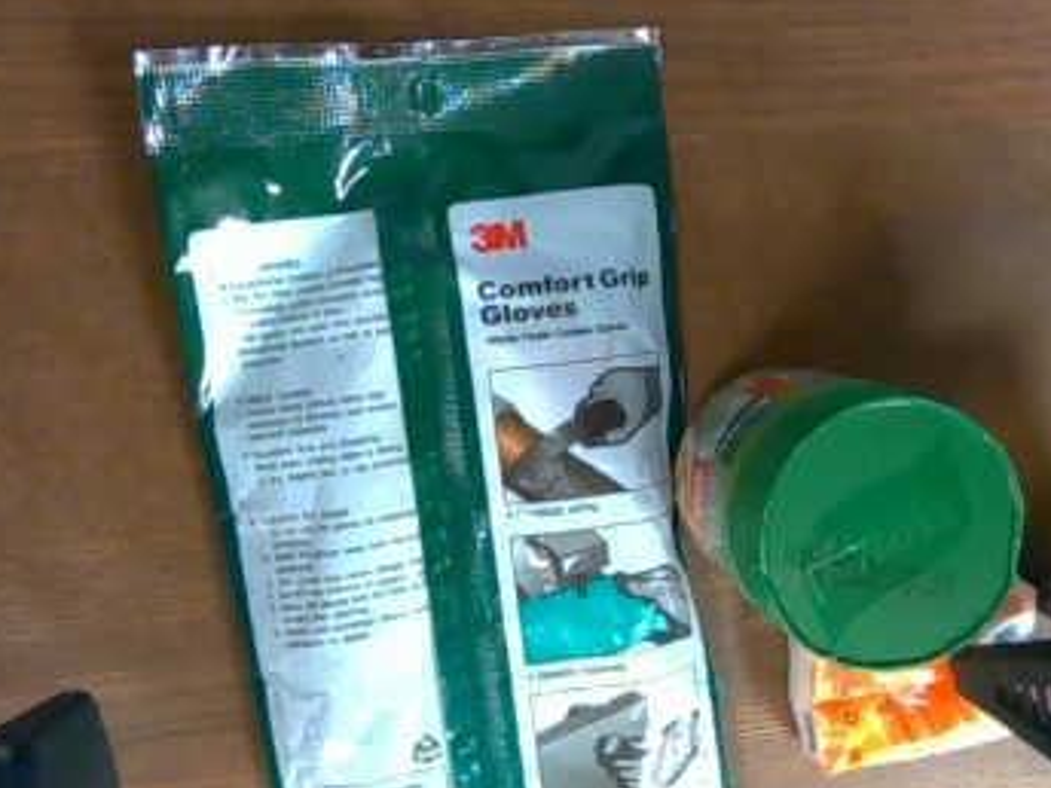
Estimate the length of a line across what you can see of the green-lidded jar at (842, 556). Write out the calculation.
Physical size ≈ 6.5 cm
Opposite edges: (825, 661), (871, 383)
Apparent size = √((871 − 825)² + (661 − 383)²) = 282 px
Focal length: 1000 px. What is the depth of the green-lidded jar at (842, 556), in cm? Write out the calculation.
Depth = focal length × physical size / apparent size = 1000 × 6.5 / 282 = 23.0 cm
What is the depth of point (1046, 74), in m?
0.313
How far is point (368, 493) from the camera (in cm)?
27.4
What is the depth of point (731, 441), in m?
0.254
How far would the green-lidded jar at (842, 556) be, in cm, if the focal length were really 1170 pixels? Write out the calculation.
Depth = focal length × physical size / apparent size = 1170 × 6.5 / 282 = 27.0 cm
